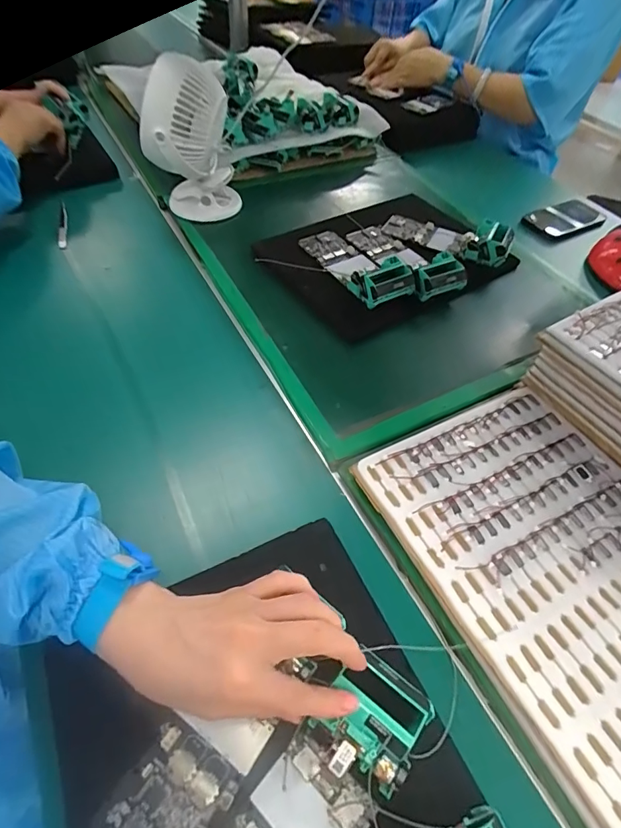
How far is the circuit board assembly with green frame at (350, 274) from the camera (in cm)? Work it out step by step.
Edge pixels: (299, 240), (415, 291)
Actual size ≈ 17.7 cm
Apparent size = √((415 − 299)² + (291 − 240)²) = 127 px
Focal length ≈ 450 px
Depth = focal length × actual size ÷ apparent size = 450 × 17.7 ÷ 127 = 62.7 cm
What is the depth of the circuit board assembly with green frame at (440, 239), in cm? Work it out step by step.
Edge pixels: (382, 231), (513, 241)
Actual size ≈ 20.4 cm
Apparent size = √((513 − 382)² + (241 − 231)²) = 131 px
Depth = focal length × actual size ÷ apparent size = 450 × 20.4 ÷ 131 = 70.1 cm
